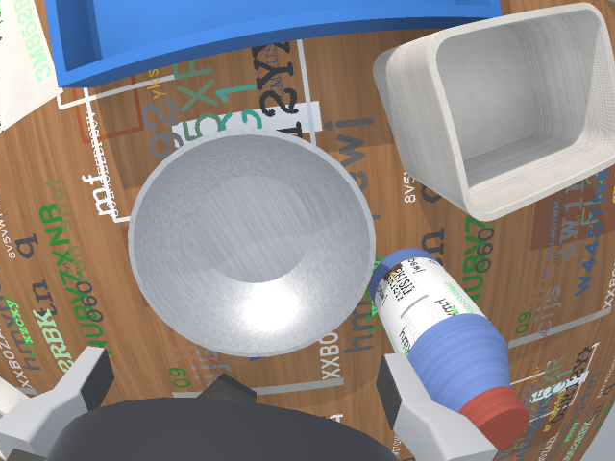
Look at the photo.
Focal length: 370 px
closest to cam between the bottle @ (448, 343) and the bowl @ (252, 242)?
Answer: the bottle
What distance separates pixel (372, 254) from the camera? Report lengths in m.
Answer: around 0.184 m
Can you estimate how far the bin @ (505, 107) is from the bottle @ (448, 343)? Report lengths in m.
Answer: around 0.149 m
